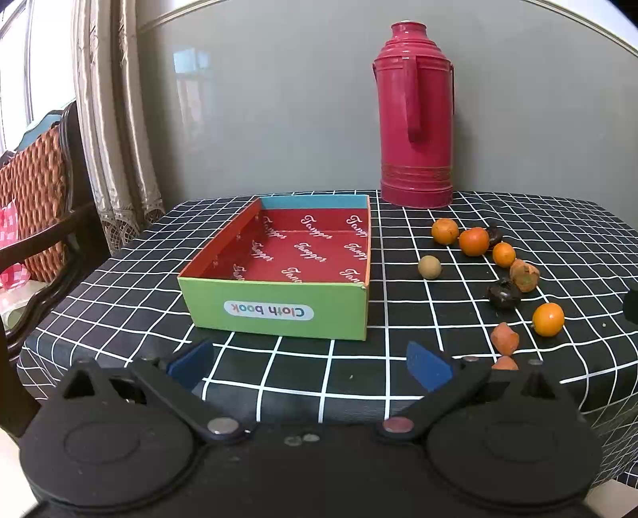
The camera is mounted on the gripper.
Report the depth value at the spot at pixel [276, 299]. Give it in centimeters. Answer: 23.1 cm
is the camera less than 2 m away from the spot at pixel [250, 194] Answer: Yes
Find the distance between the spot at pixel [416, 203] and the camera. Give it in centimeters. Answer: 50.9 cm
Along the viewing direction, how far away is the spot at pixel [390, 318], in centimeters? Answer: 26.5 cm
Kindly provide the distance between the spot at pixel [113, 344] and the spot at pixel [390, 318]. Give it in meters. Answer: 0.281 m
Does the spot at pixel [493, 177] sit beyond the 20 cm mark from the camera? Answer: Yes
